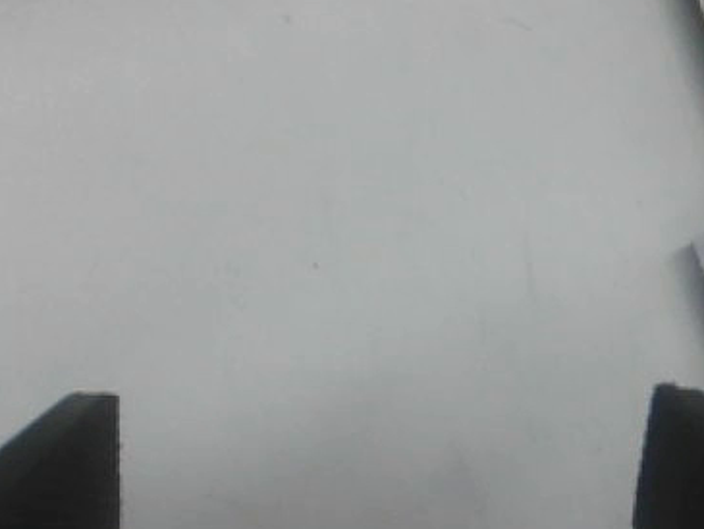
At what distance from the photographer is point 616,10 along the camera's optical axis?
305 mm

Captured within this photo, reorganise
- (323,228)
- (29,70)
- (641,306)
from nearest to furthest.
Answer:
(29,70)
(323,228)
(641,306)

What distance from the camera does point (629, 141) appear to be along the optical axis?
30.4 centimetres

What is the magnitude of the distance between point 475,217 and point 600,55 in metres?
0.071

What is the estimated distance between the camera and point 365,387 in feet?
0.875

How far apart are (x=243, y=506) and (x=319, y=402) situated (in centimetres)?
3.2

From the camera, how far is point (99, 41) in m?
0.247

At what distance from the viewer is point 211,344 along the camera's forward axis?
9.94 inches

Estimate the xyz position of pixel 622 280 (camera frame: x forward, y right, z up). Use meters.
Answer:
(0.299, 0.084, -0.005)

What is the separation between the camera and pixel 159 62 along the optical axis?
25.2 cm

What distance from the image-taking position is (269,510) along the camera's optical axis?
0.255 metres

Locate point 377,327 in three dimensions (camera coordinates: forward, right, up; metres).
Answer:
(0.269, 0.007, -0.017)

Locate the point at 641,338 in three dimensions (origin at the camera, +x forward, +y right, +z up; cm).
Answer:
(30.0, 9.0, -2.3)

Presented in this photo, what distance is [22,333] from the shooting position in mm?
237

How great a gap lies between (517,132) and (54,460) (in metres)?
0.216

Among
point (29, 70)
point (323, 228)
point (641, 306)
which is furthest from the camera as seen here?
point (641, 306)

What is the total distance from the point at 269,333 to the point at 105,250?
0.047m

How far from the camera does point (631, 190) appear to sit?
0.303 metres

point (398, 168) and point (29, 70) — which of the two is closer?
point (29, 70)

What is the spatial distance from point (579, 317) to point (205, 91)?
13.0cm

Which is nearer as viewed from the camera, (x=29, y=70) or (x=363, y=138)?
(x=29, y=70)

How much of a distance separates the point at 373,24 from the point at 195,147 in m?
0.064

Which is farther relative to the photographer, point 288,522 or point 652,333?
point 652,333
